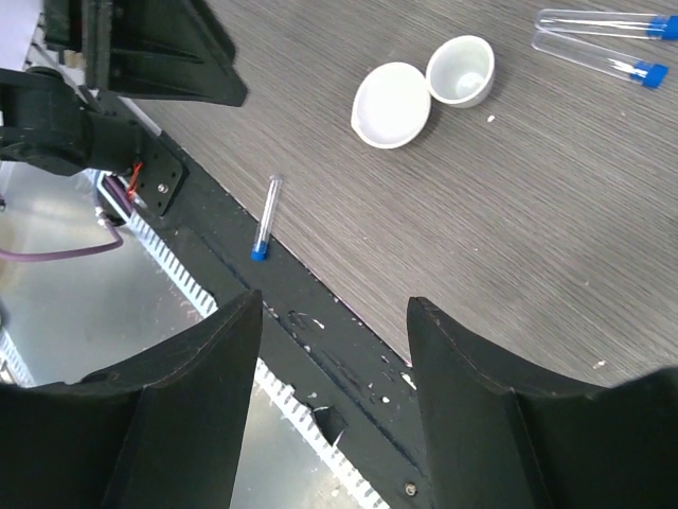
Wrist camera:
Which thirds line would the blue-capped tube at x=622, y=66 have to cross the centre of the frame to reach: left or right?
Left
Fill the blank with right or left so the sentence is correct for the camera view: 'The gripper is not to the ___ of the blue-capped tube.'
Right
